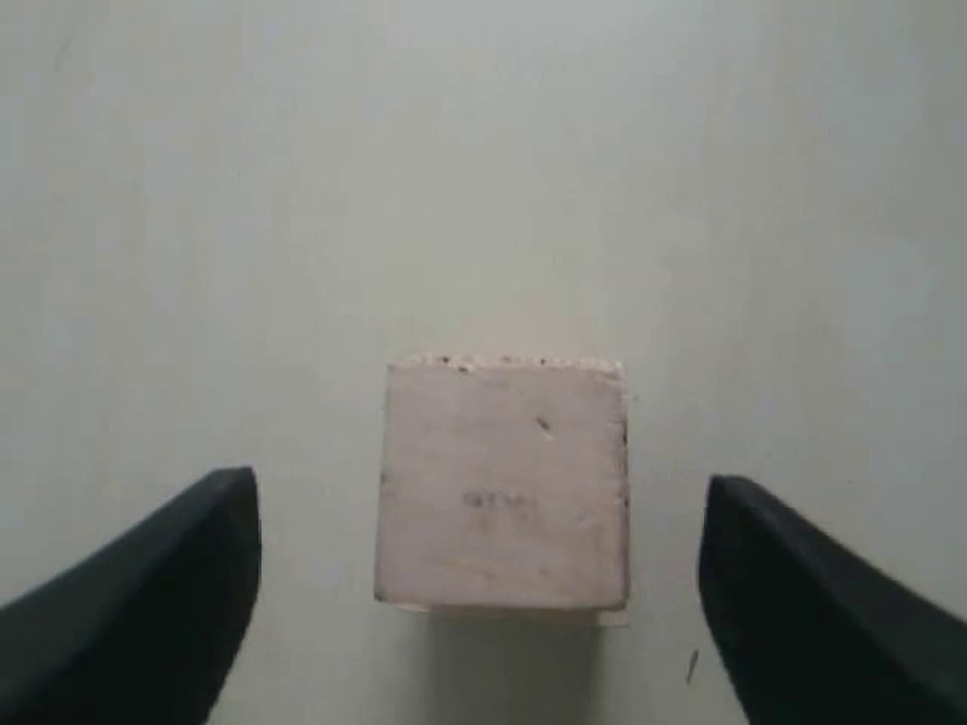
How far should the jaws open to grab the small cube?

41 millimeters

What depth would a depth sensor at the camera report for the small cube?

123 millimeters

